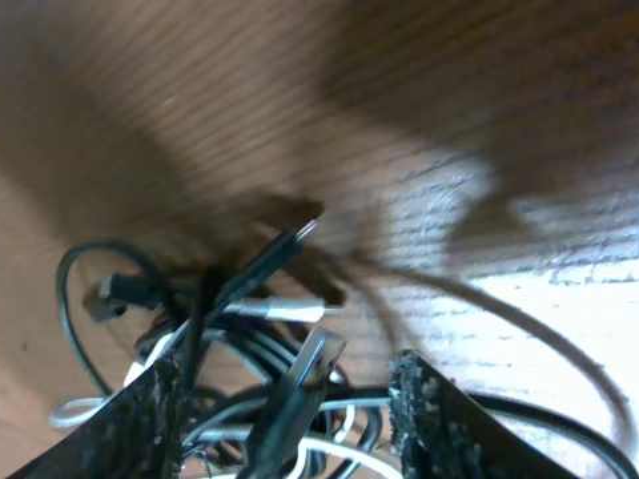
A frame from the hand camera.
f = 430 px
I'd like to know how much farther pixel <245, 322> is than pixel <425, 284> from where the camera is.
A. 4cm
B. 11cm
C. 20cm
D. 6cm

A. 4cm

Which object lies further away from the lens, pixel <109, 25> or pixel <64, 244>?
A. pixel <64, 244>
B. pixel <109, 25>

A. pixel <64, 244>

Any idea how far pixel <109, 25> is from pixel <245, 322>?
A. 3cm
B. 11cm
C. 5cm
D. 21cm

B. 11cm

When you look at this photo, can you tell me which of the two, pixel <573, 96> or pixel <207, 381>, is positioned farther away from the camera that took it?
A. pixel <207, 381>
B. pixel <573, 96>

A. pixel <207, 381>

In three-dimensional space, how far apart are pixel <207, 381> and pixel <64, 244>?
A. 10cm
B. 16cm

A. 10cm

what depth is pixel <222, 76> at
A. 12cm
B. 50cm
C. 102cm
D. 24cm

A. 12cm

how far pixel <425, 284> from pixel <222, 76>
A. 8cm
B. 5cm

A. 8cm

